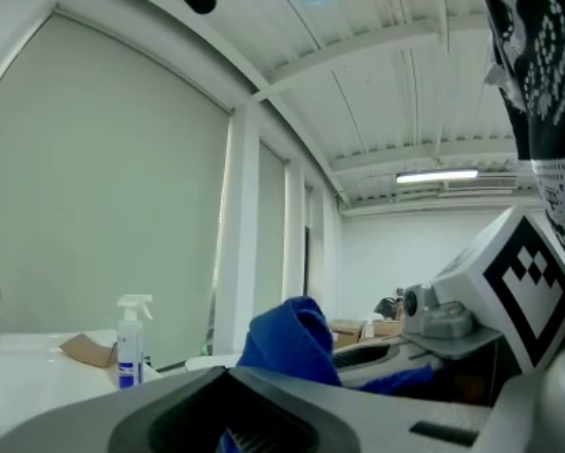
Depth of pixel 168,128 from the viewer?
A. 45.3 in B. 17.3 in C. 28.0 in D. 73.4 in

A. 45.3 in

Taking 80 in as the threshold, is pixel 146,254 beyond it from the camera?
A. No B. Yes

A. No

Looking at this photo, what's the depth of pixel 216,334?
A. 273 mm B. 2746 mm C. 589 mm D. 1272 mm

D. 1272 mm

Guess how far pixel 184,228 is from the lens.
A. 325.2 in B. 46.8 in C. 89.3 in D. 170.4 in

B. 46.8 in

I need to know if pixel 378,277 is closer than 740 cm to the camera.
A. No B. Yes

B. Yes

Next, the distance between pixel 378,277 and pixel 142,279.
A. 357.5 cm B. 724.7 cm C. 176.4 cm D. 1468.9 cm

A. 357.5 cm

